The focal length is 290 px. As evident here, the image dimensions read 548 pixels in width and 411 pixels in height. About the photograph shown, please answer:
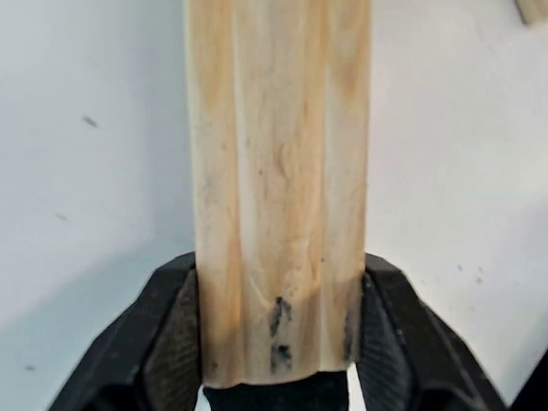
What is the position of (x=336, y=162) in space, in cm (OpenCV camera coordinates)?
(1.6, -1.1, 7.6)

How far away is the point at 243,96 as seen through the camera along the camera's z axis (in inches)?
2.87

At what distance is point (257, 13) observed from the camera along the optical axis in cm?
7.2

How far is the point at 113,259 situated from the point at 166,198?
24 mm

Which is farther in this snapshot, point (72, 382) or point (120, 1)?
point (120, 1)

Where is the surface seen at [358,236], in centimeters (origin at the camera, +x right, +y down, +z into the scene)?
(2.2, 0.8, 7.6)

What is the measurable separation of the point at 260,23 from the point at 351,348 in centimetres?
8.6

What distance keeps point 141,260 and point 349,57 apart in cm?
8.1

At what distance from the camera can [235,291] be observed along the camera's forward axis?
0.073 m

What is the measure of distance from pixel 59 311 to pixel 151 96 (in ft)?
0.219

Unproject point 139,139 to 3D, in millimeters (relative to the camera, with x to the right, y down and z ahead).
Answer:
(-39, -19, 86)

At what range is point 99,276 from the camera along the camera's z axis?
82 mm

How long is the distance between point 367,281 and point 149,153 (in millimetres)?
72

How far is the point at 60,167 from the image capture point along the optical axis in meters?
0.078

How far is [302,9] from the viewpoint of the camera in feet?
0.239

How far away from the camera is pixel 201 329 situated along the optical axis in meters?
0.074

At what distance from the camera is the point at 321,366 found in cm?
7.5

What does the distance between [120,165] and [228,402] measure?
7.5 cm

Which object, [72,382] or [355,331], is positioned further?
[355,331]

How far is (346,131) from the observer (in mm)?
76

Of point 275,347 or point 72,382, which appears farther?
point 275,347
